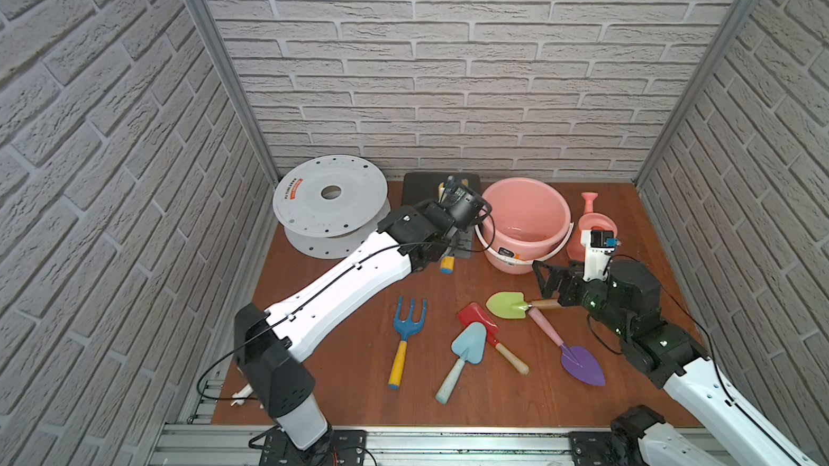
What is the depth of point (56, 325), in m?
0.549
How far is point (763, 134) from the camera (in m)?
0.797
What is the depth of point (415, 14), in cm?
87.2
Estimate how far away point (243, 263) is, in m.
1.082
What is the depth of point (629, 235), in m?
1.099
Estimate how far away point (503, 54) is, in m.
0.947
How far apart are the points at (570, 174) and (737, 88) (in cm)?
48.8
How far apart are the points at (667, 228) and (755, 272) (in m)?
0.329
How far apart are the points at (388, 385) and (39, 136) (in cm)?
70.8
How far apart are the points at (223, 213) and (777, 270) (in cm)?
124.5
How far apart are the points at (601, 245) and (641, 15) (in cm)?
58.3
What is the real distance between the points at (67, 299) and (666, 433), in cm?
95.1
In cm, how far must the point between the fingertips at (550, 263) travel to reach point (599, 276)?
10.4
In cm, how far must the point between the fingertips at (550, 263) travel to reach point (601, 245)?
13.6
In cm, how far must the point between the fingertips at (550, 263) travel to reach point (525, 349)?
24.5
